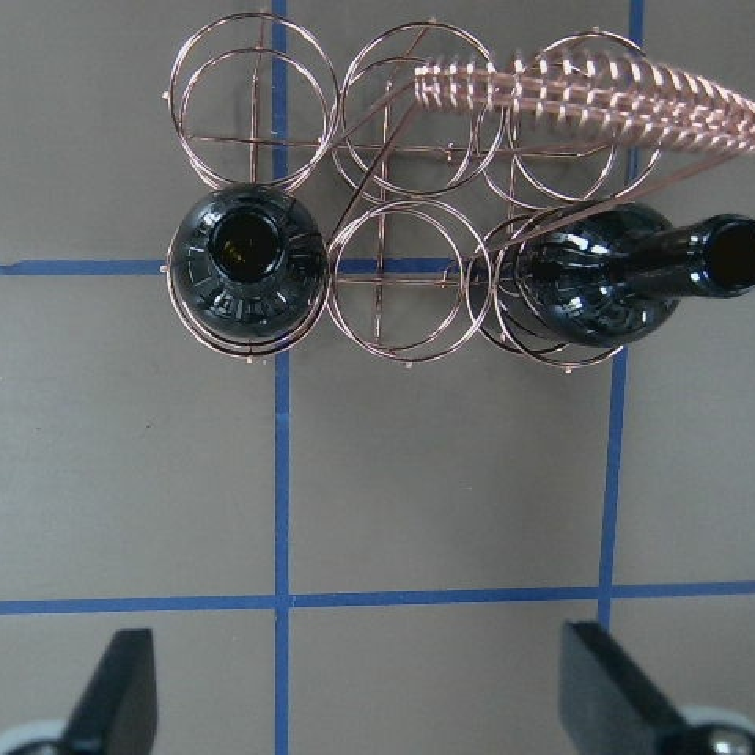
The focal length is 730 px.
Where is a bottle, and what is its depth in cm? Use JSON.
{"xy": [249, 258], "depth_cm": 24.0}
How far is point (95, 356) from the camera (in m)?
0.496
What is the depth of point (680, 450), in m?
0.527
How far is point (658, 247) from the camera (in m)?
0.281
